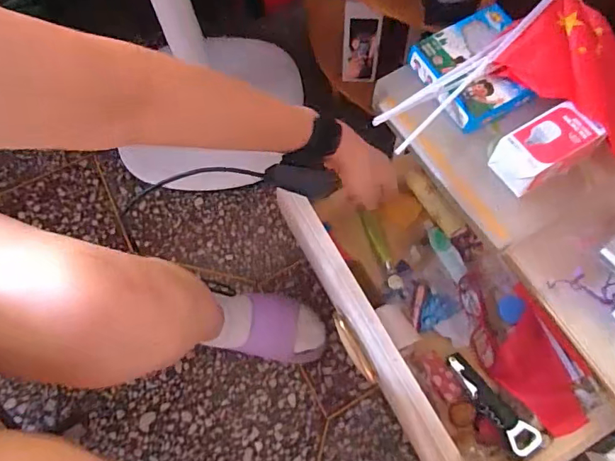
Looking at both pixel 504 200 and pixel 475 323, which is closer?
pixel 504 200

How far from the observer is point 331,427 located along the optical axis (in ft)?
2.532

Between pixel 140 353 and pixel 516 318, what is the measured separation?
1.676 feet

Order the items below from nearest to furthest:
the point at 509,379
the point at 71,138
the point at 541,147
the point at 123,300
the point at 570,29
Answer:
the point at 71,138 < the point at 123,300 < the point at 541,147 < the point at 570,29 < the point at 509,379

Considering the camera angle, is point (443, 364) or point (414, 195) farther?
point (414, 195)

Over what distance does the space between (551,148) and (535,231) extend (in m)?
0.100

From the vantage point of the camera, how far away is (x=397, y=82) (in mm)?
582

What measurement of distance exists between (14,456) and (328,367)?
1.719ft

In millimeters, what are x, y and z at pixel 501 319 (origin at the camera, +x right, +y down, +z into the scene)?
(276, 123, 665)

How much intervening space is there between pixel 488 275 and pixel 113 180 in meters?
0.752

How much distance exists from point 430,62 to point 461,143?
103 mm

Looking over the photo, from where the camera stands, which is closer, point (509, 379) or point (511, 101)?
point (511, 101)

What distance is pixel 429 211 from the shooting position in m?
0.710

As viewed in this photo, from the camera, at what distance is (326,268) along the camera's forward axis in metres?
0.611

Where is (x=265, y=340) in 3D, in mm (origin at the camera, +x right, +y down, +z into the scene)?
(-69, 179, 779)

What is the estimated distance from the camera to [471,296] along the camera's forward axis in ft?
2.205

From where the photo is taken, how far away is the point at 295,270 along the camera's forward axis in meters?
0.868

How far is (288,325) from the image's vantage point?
2.570ft

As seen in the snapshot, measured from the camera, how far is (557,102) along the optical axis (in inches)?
18.96

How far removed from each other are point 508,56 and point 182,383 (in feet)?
2.277

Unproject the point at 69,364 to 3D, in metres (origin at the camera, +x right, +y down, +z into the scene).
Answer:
(-0.174, 0.097, 0.346)

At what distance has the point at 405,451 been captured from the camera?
29.75 inches

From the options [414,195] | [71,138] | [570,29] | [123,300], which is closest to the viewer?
[71,138]
